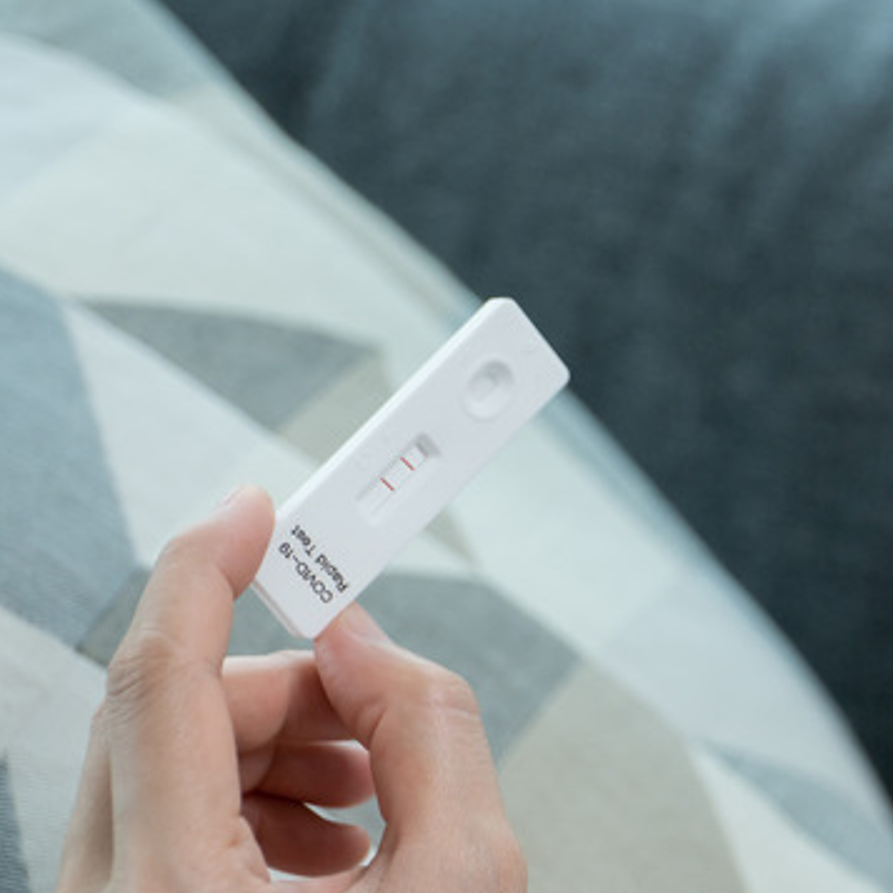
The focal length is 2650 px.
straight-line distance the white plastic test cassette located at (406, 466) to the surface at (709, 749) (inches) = 5.1
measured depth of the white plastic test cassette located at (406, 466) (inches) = 18.6
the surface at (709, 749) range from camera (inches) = 22.6
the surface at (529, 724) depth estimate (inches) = 21.6
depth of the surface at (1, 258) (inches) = 21.4
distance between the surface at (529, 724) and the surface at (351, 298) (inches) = 4.3
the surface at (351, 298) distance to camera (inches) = 23.3
